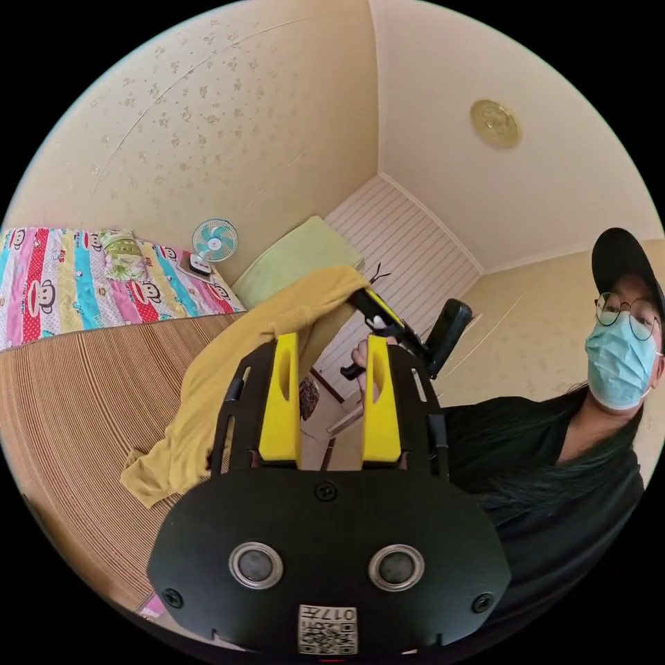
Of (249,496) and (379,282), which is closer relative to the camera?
(249,496)

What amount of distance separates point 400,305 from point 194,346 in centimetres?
244.2

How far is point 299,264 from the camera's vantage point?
2224 millimetres

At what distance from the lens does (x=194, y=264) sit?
47.49 inches

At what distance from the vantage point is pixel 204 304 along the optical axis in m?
1.093

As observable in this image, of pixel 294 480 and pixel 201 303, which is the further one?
pixel 201 303

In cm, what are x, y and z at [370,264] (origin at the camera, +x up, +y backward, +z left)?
(102.8, -253.6, -48.2)

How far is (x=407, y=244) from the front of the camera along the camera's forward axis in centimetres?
242.7

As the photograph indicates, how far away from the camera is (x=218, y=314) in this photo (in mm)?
1153

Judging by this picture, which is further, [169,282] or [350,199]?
[350,199]

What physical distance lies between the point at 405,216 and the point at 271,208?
1.830 metres

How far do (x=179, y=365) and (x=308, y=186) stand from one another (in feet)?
6.538

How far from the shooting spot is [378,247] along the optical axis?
2.486 m

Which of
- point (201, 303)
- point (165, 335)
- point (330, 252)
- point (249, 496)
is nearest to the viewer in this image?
point (249, 496)

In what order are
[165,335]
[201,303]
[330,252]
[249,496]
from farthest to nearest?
[330,252] > [201,303] > [165,335] > [249,496]

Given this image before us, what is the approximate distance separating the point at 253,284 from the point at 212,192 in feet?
4.209

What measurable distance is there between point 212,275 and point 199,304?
485mm

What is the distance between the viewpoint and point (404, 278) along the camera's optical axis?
8.308 ft

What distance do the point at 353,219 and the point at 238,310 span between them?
2.065 meters

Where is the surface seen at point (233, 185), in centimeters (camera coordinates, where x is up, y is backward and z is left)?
(116.0, -107.3, 77.4)

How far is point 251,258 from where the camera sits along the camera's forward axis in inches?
79.67

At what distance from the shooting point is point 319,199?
199.6 centimetres

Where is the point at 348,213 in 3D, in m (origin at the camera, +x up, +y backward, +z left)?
(1.783, -2.421, -0.184)
